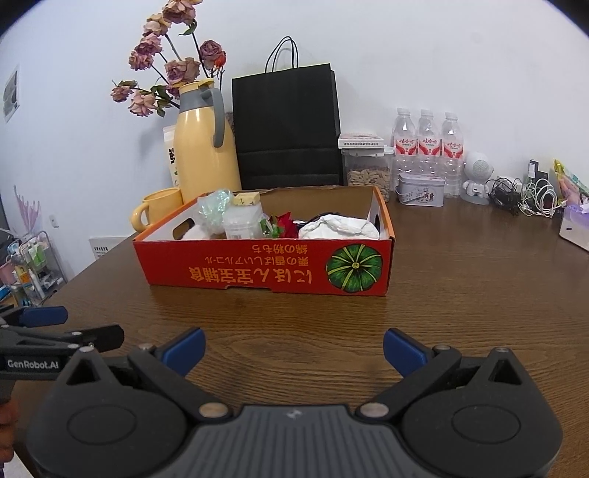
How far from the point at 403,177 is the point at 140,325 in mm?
584

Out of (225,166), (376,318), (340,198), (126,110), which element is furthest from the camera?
(126,110)

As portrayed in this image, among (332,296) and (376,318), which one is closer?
(376,318)

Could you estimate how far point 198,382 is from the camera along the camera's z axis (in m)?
0.213

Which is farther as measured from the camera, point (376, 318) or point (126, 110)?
point (126, 110)

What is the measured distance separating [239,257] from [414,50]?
684 mm

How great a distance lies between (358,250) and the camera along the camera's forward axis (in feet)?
0.892

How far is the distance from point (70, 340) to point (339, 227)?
301 mm

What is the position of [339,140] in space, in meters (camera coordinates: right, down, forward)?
(0.093, -0.261, 0.526)

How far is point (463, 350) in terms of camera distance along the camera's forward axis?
0.212 metres

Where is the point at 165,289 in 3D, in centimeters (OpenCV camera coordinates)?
(-17.9, 3.4, 34.8)

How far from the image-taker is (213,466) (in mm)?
38

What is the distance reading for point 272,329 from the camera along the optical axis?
0.269 metres

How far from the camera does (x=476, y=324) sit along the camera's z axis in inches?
9.36

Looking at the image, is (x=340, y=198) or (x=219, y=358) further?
(x=340, y=198)

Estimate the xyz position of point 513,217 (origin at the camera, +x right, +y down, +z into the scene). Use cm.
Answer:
(52.3, -11.5, 49.5)

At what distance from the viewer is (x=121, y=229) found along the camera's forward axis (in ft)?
3.356

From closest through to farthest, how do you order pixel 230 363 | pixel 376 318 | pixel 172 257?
pixel 230 363 → pixel 376 318 → pixel 172 257

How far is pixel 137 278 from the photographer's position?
15.13 inches

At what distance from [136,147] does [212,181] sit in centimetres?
55.4

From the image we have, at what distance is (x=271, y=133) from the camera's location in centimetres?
60.3

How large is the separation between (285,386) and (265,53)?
2.565ft

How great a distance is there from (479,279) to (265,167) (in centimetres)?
53.2
